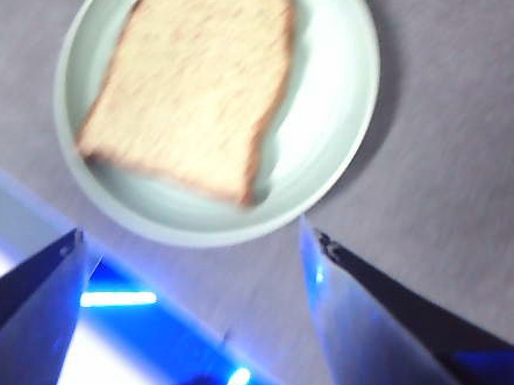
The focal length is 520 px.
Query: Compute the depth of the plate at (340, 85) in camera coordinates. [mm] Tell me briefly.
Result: Roughly 302 millimeters from the viewpoint.
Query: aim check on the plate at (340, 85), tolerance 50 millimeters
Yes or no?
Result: No
